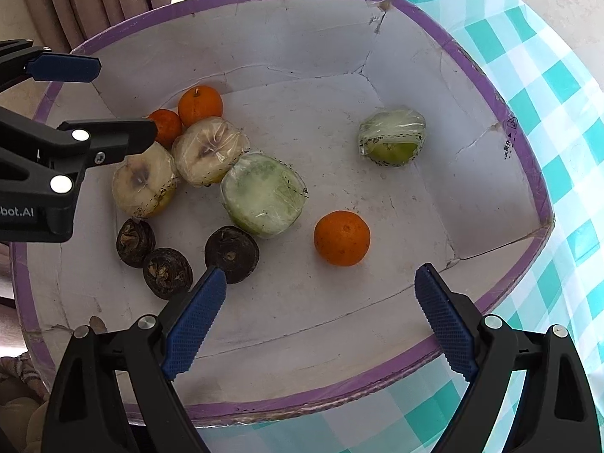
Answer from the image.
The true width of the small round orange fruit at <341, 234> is 4.1cm.
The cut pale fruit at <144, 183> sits 16.9cm from the camera.
